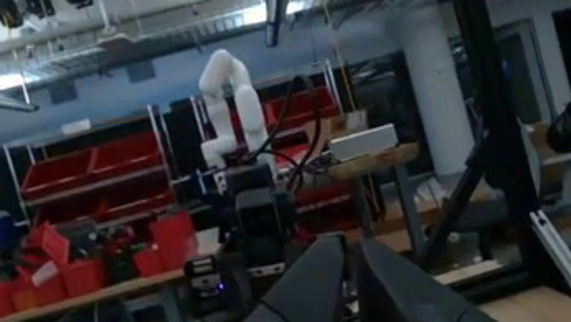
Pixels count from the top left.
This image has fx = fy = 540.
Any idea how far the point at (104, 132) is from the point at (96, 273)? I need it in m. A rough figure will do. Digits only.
2.5
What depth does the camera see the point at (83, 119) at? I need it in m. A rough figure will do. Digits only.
4.6
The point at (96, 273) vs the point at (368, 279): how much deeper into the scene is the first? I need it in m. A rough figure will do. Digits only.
2.3
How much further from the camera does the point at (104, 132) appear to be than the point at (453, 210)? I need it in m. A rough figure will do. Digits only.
3.9
